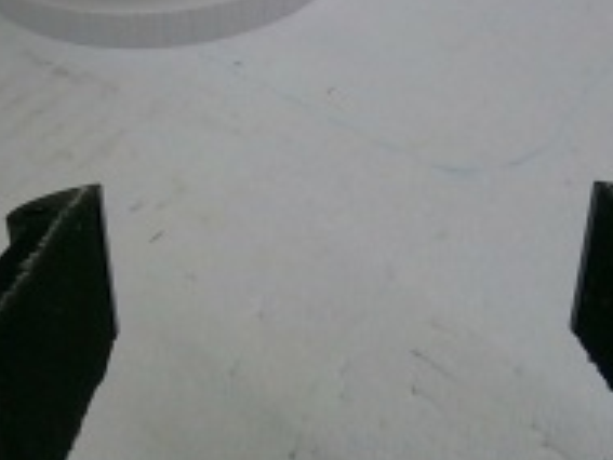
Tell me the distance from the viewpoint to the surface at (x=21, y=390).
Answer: 7.8 cm or so.
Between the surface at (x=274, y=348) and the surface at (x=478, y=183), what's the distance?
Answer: 8.9 cm
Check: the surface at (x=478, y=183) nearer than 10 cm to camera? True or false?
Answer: False.
